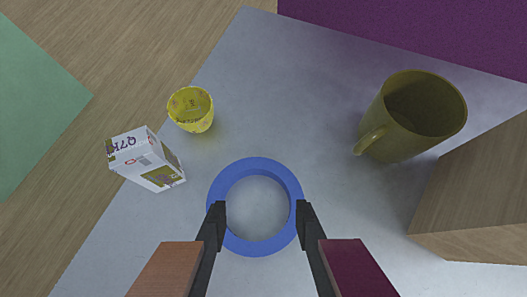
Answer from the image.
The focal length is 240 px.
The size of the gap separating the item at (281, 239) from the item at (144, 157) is 3.7 cm.
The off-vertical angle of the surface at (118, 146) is 90°.
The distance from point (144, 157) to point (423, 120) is 31.2 cm.
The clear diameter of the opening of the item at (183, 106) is 5.1 cm.
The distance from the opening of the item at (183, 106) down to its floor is 3.2 cm.
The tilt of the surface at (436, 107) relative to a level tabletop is 88°.
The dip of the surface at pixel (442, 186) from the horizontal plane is 90°.
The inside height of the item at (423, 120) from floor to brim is 7.1 cm.
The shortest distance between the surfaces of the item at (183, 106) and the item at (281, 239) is 6.0 cm.
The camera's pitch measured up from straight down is 23°.
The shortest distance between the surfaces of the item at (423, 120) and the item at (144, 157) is 19.1 cm.
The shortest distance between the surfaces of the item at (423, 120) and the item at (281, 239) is 6.8 cm.
